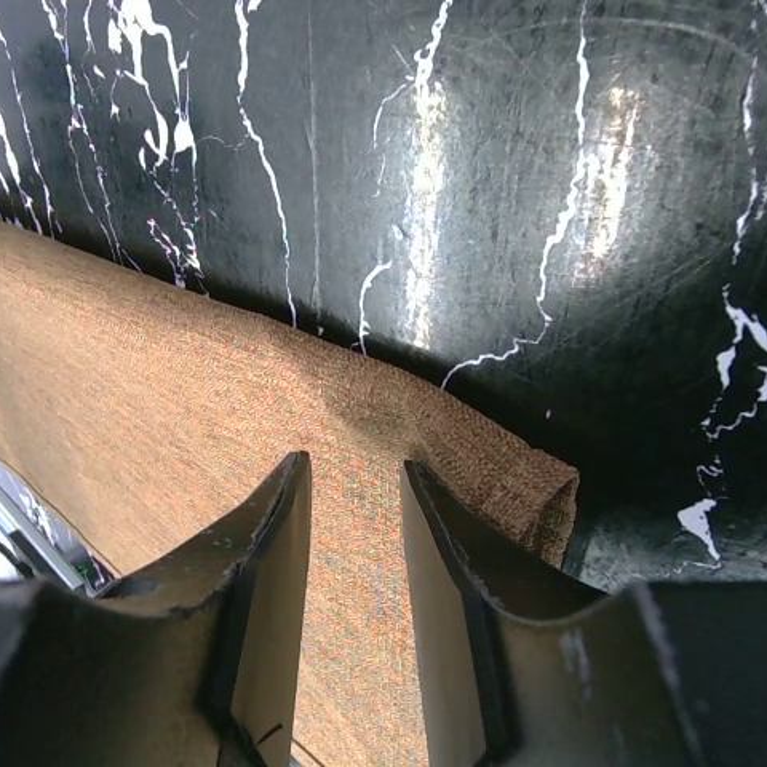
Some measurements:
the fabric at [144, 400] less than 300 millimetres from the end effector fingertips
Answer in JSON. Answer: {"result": true}
